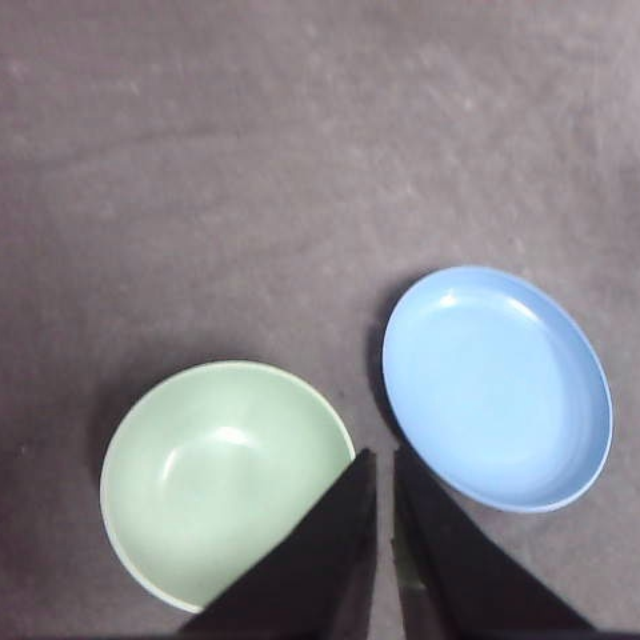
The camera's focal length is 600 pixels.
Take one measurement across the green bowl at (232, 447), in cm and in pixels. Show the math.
Actual size ≈ 14.0 cm
Edges: (120, 559), (300, 380)
Size in pixels = √((300 - 120)² + (559 - 380)²) = 254 px
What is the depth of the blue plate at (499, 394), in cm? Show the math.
Actual size ≈ 20.0 cm
Edges: (408, 289), (587, 488)
Size in pixels = √((587 - 408)² + (488 - 289)²) = 268 px
Distance from the camera = focal length × actual size / size in pixels = 600 × 20.0 / 268 = 44.8 cm
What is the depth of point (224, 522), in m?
0.368
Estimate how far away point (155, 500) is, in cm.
35.0
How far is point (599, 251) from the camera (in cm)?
62.0
